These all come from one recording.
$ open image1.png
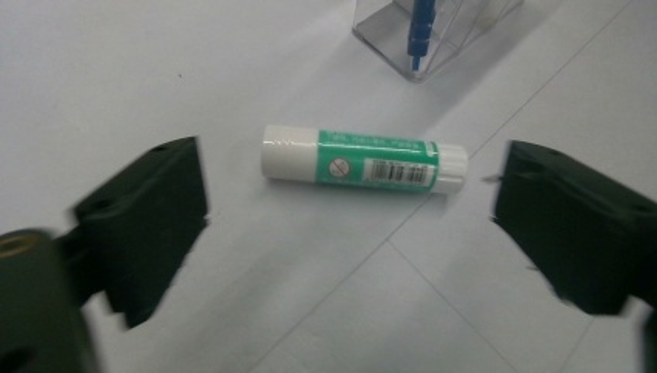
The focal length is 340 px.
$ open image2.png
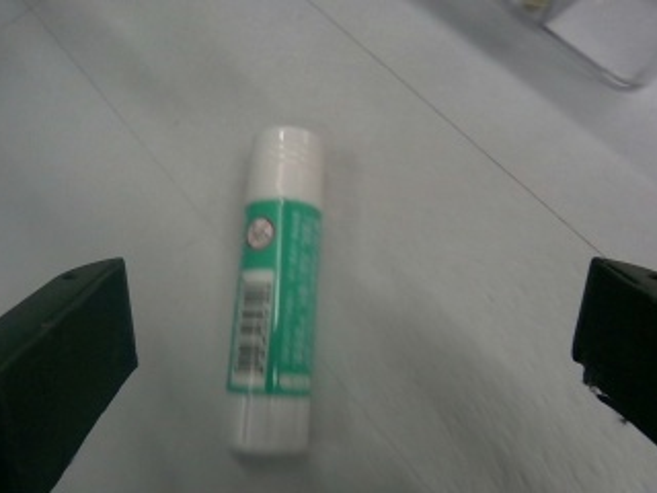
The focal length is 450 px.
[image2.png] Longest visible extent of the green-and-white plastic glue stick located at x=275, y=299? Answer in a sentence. The longest visible dimension of the green-and-white plastic glue stick located at x=275, y=299 is 4.0 in.
